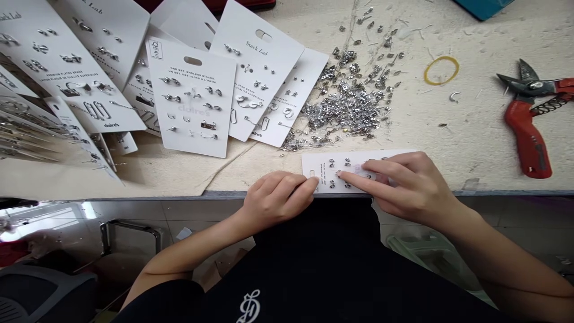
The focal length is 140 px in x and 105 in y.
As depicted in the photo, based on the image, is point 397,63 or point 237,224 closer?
point 397,63

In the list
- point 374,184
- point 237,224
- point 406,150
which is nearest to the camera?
point 374,184

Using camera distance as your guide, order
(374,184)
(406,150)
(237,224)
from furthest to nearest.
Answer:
(237,224), (406,150), (374,184)

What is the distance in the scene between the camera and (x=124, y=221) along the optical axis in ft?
4.09

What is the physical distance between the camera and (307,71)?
0.475 ft

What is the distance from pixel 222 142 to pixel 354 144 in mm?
159

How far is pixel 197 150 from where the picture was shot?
17.3cm

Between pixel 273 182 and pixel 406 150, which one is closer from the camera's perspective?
pixel 273 182

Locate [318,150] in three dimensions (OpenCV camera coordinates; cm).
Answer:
(3.4, -1.8, 17.7)

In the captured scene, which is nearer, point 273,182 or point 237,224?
point 273,182

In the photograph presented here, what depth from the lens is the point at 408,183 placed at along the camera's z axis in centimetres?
12.5

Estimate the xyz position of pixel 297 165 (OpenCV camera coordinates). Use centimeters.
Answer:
(0.9, 0.8, 18.5)

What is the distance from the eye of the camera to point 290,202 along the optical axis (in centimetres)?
14.6

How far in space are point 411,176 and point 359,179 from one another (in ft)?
0.14

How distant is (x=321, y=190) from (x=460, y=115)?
0.19 m

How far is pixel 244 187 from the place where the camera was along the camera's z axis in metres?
0.20

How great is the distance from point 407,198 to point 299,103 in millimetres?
162

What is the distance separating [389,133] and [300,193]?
138 mm

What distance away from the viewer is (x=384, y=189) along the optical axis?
0.434 ft

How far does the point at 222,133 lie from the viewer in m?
0.16

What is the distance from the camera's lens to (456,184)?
175 mm

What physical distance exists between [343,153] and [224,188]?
17.3 cm

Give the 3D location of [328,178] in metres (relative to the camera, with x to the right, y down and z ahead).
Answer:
(0.049, 0.031, 0.185)
